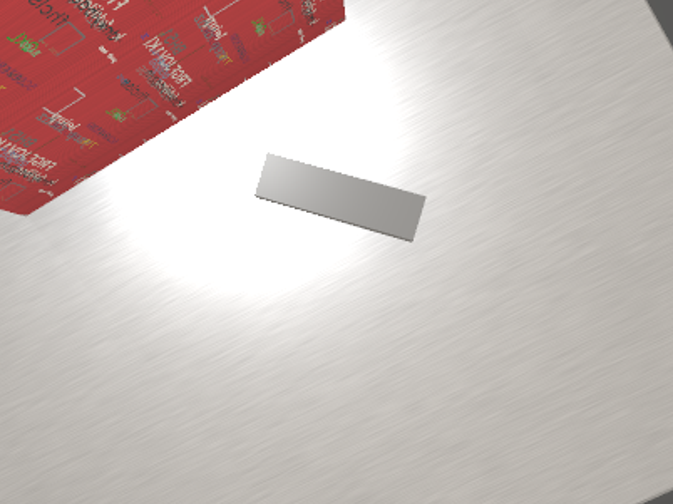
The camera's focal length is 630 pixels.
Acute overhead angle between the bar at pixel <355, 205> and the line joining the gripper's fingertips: 17°
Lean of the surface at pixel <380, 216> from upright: 90°
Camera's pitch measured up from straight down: 7°
